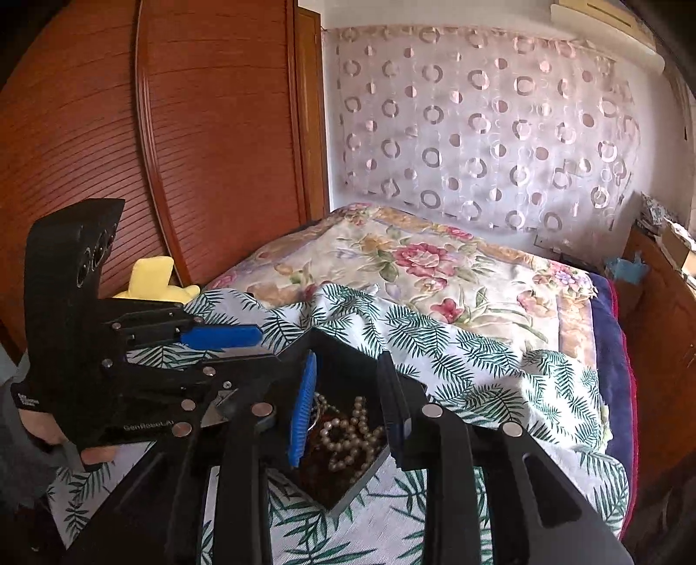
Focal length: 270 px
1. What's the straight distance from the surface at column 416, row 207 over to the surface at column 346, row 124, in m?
roughly 0.90 m
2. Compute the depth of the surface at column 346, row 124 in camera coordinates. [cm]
Approximately 185 cm.
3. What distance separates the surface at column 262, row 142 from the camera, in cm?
It's about 96 cm away.
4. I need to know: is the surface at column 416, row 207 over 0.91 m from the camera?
Yes
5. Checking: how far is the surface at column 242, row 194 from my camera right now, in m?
It's roughly 0.99 m from the lens.
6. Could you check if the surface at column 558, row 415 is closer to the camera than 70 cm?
Yes
